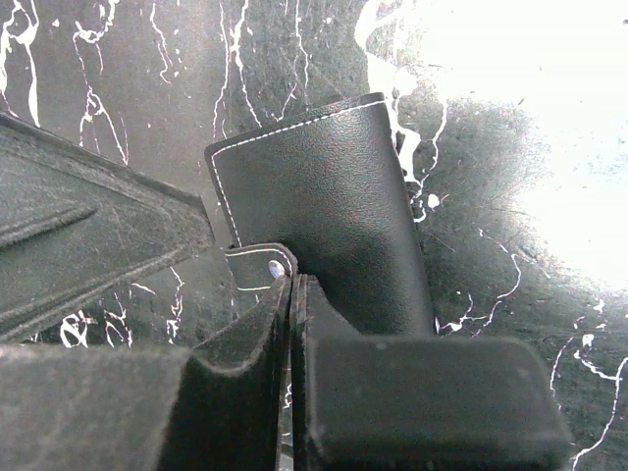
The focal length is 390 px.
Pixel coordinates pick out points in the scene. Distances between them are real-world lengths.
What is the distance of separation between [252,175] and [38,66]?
0.149m

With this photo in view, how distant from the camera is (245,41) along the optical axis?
0.502 feet

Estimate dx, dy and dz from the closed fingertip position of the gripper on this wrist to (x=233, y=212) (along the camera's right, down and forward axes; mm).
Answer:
(-25, -28, 7)

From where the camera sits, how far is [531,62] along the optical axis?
0.391ft

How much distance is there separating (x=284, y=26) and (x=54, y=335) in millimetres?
260

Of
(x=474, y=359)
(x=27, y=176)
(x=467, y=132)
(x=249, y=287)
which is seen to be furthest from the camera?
(x=249, y=287)

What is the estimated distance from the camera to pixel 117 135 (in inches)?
7.63

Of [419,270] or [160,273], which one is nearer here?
[419,270]

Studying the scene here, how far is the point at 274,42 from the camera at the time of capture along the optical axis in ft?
0.488

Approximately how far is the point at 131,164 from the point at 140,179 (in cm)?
9.7

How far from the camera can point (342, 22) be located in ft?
0.449

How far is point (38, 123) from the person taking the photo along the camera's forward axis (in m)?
0.214

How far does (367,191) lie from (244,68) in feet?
0.245

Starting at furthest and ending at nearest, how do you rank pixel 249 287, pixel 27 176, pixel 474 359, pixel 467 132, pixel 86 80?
pixel 86 80 > pixel 249 287 > pixel 467 132 > pixel 27 176 > pixel 474 359

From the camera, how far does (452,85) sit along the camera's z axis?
129mm

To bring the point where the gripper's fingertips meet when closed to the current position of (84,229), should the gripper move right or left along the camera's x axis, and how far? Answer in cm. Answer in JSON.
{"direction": "left", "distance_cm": 5.3}

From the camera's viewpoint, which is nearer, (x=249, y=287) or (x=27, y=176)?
(x=27, y=176)

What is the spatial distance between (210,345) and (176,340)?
0.513 feet

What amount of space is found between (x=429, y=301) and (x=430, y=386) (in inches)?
4.95

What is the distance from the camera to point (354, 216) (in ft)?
0.446

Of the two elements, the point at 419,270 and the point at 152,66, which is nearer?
the point at 419,270

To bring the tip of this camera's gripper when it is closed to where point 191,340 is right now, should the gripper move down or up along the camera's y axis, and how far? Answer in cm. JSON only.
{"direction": "down", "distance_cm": 4.0}

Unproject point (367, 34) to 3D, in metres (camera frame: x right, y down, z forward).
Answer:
(0.019, -0.072, 0.135)

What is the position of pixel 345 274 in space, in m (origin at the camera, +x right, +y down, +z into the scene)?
(0.012, 0.013, 0.143)

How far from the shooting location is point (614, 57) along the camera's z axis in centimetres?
11.1

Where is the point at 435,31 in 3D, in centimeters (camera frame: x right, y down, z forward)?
(4.0, -6.9, 12.7)

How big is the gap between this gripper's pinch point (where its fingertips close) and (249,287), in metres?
0.025
